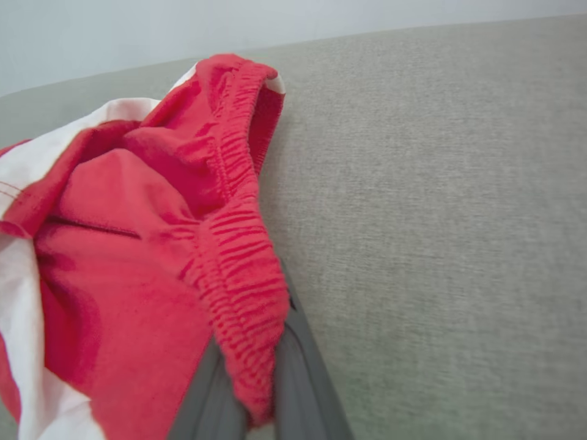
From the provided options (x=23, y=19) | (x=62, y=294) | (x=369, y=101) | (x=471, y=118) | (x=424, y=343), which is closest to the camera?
(x=424, y=343)

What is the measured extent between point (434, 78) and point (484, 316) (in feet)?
0.566

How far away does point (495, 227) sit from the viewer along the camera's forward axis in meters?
0.143

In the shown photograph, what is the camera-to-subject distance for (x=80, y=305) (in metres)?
0.138

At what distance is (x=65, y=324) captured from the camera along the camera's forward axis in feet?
0.437

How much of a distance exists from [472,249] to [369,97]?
0.445ft

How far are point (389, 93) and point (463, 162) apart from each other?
84mm

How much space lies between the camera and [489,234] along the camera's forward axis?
141 millimetres

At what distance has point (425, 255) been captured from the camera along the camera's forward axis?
5.54 inches

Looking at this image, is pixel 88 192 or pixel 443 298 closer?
pixel 443 298

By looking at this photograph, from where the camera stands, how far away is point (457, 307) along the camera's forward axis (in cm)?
12.5

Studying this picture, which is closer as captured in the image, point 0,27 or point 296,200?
point 296,200

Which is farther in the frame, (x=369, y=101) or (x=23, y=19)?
(x=23, y=19)

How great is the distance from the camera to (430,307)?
0.127 metres

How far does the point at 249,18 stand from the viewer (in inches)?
19.27

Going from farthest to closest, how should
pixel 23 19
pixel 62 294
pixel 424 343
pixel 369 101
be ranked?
pixel 23 19
pixel 369 101
pixel 62 294
pixel 424 343

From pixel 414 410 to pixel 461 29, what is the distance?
11.53 inches

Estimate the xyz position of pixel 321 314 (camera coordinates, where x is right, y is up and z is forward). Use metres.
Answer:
(0.013, -0.043, 0.134)

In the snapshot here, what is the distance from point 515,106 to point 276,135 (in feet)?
0.486

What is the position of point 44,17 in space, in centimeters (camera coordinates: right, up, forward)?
(-46.5, 38.3, 53.4)

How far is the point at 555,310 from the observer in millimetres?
117

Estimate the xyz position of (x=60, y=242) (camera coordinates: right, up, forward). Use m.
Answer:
(-0.128, -0.012, 0.153)

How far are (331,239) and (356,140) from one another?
77 mm
